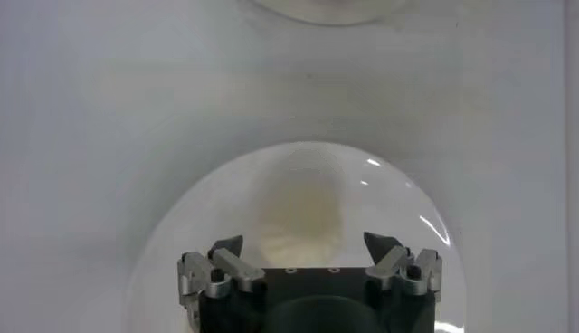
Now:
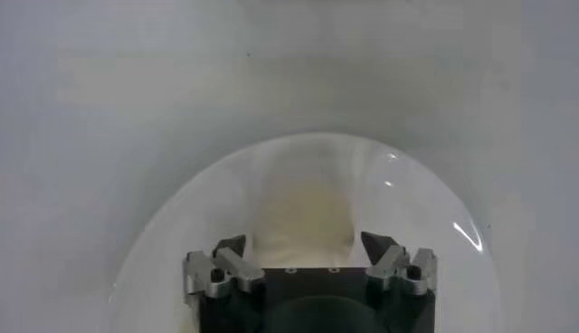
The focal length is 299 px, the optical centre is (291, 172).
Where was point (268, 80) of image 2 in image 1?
[268, 94]
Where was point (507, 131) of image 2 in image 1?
[477, 144]
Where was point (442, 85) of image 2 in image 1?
[421, 102]
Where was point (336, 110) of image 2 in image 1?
[327, 122]
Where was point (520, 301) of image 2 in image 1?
[487, 294]
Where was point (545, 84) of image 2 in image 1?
[510, 103]
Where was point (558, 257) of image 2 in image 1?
[520, 255]
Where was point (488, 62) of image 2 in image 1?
[461, 83]
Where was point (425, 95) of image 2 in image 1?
[406, 110]
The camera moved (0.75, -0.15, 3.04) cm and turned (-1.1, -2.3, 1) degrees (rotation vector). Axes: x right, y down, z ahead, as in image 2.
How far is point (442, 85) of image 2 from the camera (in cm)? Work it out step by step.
Same point in image 1: (421, 102)
Lens distortion: small
Without the rotation = (421, 102) rotated by (1.1, 2.3, -1) degrees = (435, 92)
Parallax in x = 435 − 442 = -7 px, too small to triangulate
Depth ≈ 27.5 cm
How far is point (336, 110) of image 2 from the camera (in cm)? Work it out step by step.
Same point in image 1: (327, 122)
Lens distortion: small
Without the rotation = (327, 122) rotated by (1.1, 2.3, -1) degrees = (338, 115)
Parallax in y = 115 − 110 = 5 px, too small to triangulate
Depth ≈ 25.8 cm
